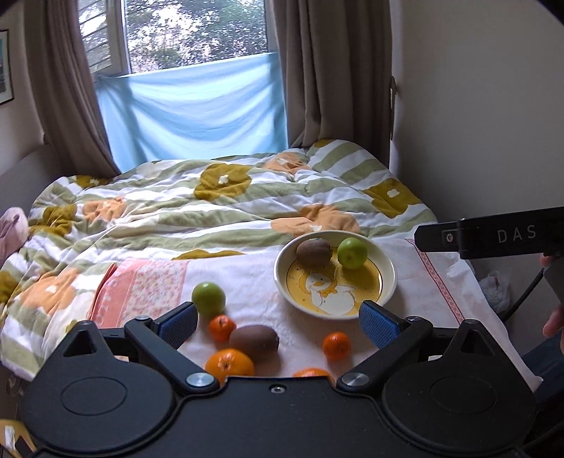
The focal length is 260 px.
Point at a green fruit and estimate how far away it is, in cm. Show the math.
Location: (351, 252)
Opposite edges: (352, 237), (352, 269)
Apparent span = 269 − 237 = 32 px
Actual span ≈ 5.3 cm
Distance = focal length × actual span / apparent span = 260 × 5.3 / 32 = 43.1 cm
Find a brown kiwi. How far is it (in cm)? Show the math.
Location: (314, 253)
Opposite edges: (296, 253), (331, 253)
Apparent span = 331 − 296 = 35 px
Actual span ≈ 6.1 cm
Distance = focal length × actual span / apparent span = 260 × 6.1 / 35 = 45.3 cm
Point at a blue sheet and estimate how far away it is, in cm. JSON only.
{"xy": [210, 110], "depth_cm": 139.3}
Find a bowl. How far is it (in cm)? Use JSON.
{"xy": [331, 291], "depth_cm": 40.9}
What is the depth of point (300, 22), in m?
0.910
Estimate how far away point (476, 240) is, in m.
0.109
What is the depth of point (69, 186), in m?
1.072
